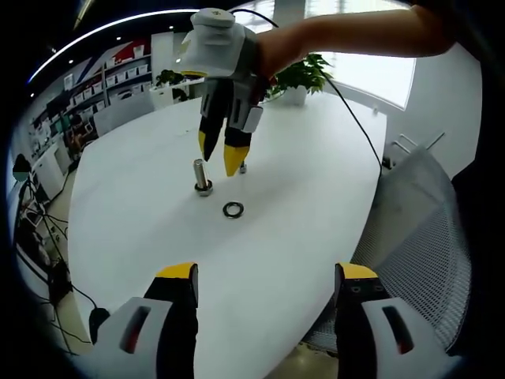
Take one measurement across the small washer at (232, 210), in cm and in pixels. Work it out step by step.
Actual size ≈ 3.4 cm
Endpoints: (222, 210), (243, 210)
Size in the image = 243 − 222 = 21 px
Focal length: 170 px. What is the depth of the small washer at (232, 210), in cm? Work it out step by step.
Distance from the camera = focal length × actual size / size in the image = 170 × 3.4 / 21 = 27.5 cm
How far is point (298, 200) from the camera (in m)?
0.295
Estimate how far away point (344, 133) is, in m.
0.599
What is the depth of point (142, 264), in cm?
18.0
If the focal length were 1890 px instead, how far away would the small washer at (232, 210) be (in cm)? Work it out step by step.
Distance from the camera = focal length × actual size / size in the image = 1890 × 3.4 / 21 = 306.0 cm
